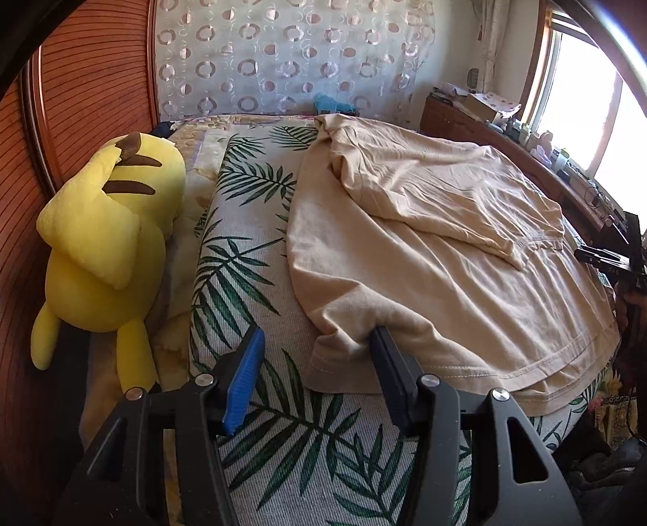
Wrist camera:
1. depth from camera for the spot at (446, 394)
~2.6 inches.
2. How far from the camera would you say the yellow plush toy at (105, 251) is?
~8.6 inches.
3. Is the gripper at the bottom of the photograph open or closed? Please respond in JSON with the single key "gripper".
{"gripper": "open"}
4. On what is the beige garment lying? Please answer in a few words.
On a leaf-patterned fabric surface.
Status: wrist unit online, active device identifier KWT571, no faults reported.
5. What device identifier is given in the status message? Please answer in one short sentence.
The active device identifier is KWT571.
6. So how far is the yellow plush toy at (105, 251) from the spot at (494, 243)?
~16.7 inches.
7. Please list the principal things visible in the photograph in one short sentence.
The photograph shows a yellow plush toy, a beige garment, leaf-patterned fabric, a patterned curtain, a window and black gripper jaws.
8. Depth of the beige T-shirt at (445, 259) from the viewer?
~7.0 inches.
